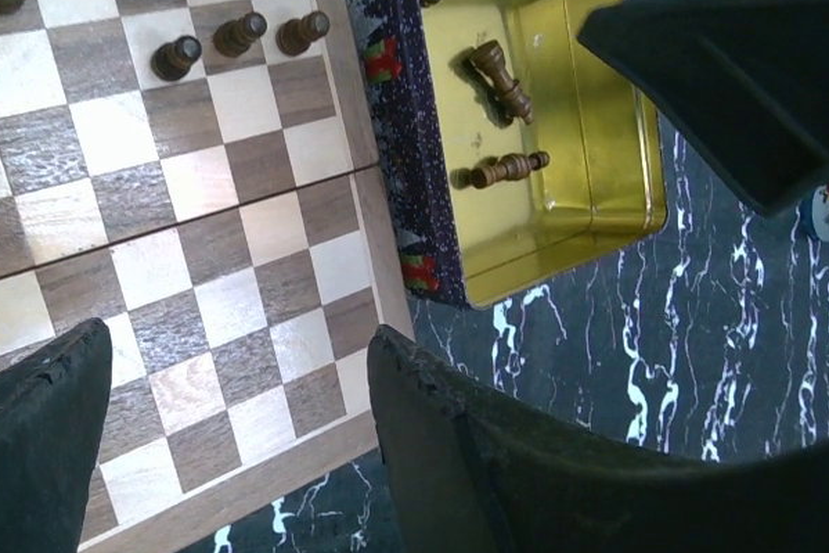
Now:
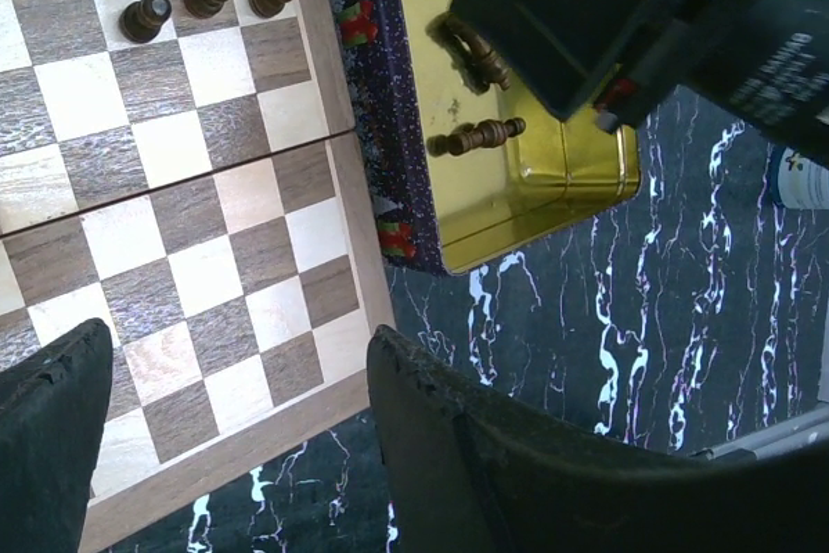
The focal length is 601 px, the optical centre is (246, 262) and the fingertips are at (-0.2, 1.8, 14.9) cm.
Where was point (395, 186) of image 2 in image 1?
[418, 219]
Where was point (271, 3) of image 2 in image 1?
[298, 42]
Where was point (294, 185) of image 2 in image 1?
[318, 219]
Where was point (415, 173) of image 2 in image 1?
[439, 208]
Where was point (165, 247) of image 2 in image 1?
[191, 279]
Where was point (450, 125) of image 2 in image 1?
[473, 158]
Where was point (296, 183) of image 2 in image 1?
[321, 217]
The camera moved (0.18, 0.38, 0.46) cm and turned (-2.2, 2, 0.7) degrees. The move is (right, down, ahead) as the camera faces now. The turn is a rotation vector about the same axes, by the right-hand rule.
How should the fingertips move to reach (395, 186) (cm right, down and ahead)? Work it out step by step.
In image 1: (418, 219)
Lens distortion: small
Corrected for the turn = (418, 219) rotated by (2.2, -2, -0.7) degrees = (395, 194)
Parallax in y = 194 - 186 = 8 px, too small to triangulate
Depth ≈ 30.2 cm
Right of the camera = (x - centre x) * depth / focal length = (395 - 246) * 30.2 / 601 = 7.5 cm
Down from the camera = (y - centre y) * depth / focal length = (186 - 262) * 30.2 / 601 = -3.8 cm
Offset = (right, down, depth) - fingertips = (7.5, -3.8, 30.2) - (-0.2, 1.8, 14.9) = (7.7, -5.6, 15.3) cm
Would the fingertips close on that exact spot? no
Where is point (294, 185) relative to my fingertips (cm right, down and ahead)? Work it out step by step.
In image 1: (318, 219)
Lens distortion: small, but the point shifts too little to triangulate reliably
Depth ≈ 28.5 cm
Right of the camera = (x - centre x) * depth / focal length = (294 - 246) * 28.5 / 601 = 2.3 cm
Down from the camera = (y - centre y) * depth / focal length = (185 - 262) * 28.5 / 601 = -3.7 cm
Offset = (right, down, depth) - fingertips = (2.3, -3.7, 28.5) - (-0.2, 1.8, 14.9) = (2.5, -5.5, 13.6) cm
Would the fingertips close on that exact spot? no
